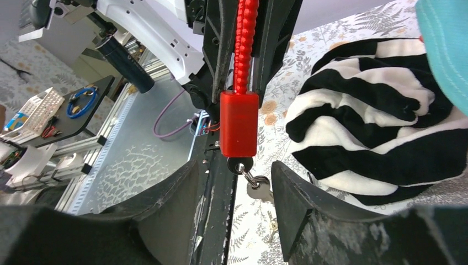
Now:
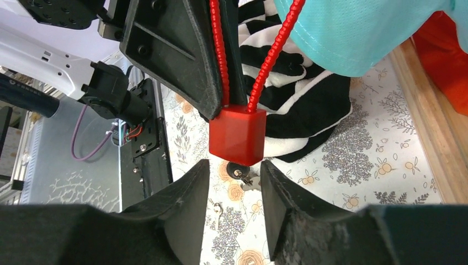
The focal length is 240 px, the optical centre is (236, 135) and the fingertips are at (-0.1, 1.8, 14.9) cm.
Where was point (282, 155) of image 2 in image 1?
[361, 195]
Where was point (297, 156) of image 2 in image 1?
[377, 201]
